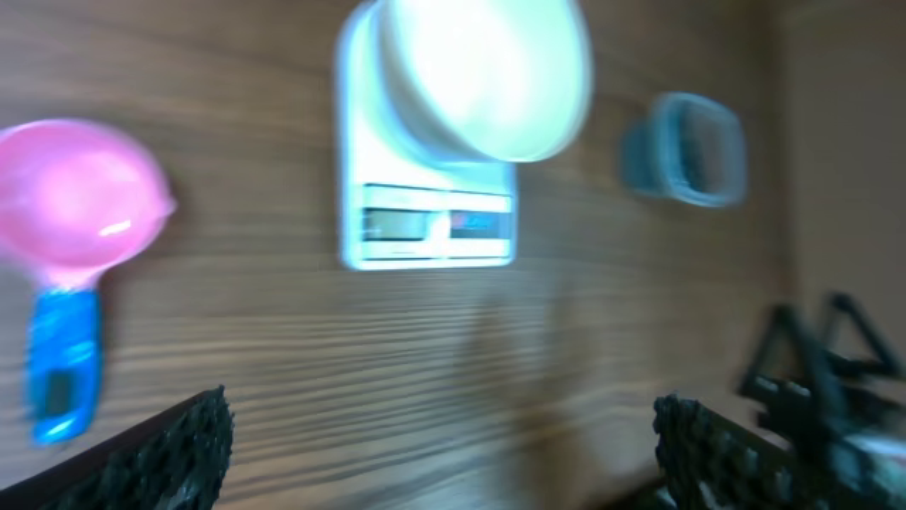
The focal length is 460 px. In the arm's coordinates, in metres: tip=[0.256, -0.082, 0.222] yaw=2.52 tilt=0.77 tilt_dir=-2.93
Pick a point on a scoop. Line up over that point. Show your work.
Scoop: pixel (87, 203)
Going straight down, the gripper lands at: (247, 334)
Offset right in the image ≈ -0.086 m
Offset up in the image ≈ 0.074 m
Image right, in the arm's axes = (cos(yaw), sin(yaw)) = (cos(2.52), sin(2.52)) = (-0.813, 0.582)
Image up, in the arm's axes = (-sin(yaw), cos(yaw)) = (-0.582, -0.813)
Move = offset right × image right + offset up × image up = -0.086 × (-0.813, 0.582) + 0.074 × (-0.582, -0.813) = (0.027, -0.110) m
Goal = tip + move = (0.256, -0.082) + (0.027, -0.110) = (0.283, -0.192) m
Length of the move = √(0.027² + (-0.110)²) = 0.113 m
Lined up before moving (within 0.02 m)? 0.113 ≥ 0.02, so no
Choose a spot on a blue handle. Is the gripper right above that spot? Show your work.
Blue handle: pixel (64, 353)
Going straight down, the gripper lands at: (247, 334)
Offset right in the image ≈ -0.090 m
Offset up in the image ≈ -0.005 m
Image right, in the arm's axes = (cos(yaw), sin(yaw)) = (cos(2.52), sin(2.52)) = (-0.813, 0.582)
Image up, in the arm's axes = (-sin(yaw), cos(yaw)) = (-0.582, -0.813)
Move = offset right × image right + offset up × image up = -0.090 × (-0.813, 0.582) + (-0.005) × (-0.582, -0.813) = (0.076, -0.048) m
Goal = tip + move = (0.256, -0.082) + (0.076, -0.048) = (0.332, -0.130) m
Length of the move = √(0.076² + (-0.048)²) = 0.090 m
Lined up (within 0.02 m)? 0.090 ≥ 0.02, so no
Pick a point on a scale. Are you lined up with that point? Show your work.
Scale: pixel (426, 203)
Going straight down, the gripper lands at: (247, 334)
Offset right in the image ≈ 0.120 m
Offset up in the image ≈ 0.097 m
Image right, in the arm's axes = (cos(yaw), sin(yaw)) = (cos(2.52), sin(2.52)) = (-0.813, 0.582)
Image up, in the arm's axes = (-sin(yaw), cos(yaw)) = (-0.582, -0.813)
Move = offset right × image right + offset up × image up = 0.120 × (-0.813, 0.582) + 0.097 × (-0.582, -0.813) = (-0.154, -0.009) m
Goal = tip + move = (0.256, -0.082) + (-0.154, -0.009) = (0.102, -0.091) m
Length of the move = √((-0.154)² + (-0.009)²) = 0.154 m
Lined up (within 0.02 m)? 0.154 ≥ 0.02, so no
